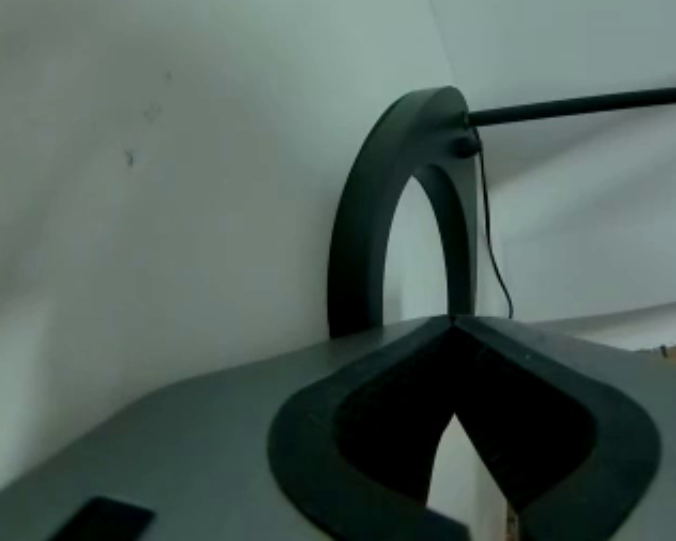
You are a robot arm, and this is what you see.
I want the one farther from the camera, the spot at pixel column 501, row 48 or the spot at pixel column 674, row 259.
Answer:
the spot at pixel column 674, row 259
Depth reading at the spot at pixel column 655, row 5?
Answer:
about 4.4 inches
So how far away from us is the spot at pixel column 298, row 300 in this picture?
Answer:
about 3.5 inches
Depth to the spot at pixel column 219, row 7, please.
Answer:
about 2.3 inches
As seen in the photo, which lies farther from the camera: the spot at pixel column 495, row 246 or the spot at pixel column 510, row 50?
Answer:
the spot at pixel column 495, row 246
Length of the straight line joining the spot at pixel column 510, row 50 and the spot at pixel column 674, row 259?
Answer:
about 15.8 inches
